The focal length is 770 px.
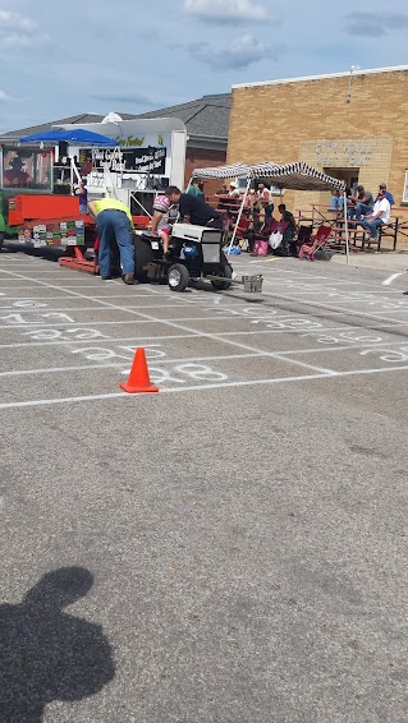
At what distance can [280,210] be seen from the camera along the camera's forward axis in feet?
69.6

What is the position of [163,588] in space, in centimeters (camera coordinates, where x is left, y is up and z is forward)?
(18, -98, 335)

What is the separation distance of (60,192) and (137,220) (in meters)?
3.24

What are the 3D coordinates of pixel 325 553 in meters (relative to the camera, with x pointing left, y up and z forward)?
(-0.59, -0.94, 3.77)

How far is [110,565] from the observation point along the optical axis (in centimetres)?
350

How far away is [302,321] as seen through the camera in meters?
10.9

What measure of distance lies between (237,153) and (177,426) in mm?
27791

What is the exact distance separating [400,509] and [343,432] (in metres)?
1.38

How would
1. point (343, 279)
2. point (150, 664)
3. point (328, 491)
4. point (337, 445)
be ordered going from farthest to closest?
point (343, 279)
point (337, 445)
point (328, 491)
point (150, 664)

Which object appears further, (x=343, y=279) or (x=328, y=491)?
(x=343, y=279)

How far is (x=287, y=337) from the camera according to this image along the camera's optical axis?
954cm

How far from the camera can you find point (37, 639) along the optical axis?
2934 mm

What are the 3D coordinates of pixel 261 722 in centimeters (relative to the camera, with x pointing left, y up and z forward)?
(-19, -120, 258)

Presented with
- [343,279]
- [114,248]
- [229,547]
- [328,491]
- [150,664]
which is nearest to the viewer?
[150,664]

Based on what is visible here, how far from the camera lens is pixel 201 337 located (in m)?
9.13

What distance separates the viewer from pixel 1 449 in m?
4.87

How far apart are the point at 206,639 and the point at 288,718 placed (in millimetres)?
496

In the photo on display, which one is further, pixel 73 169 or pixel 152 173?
pixel 152 173

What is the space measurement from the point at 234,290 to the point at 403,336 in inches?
159

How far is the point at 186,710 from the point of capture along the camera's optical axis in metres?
2.60

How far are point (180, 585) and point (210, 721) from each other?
851 millimetres

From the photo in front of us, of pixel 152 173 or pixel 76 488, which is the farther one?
pixel 152 173

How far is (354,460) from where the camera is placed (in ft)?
16.7
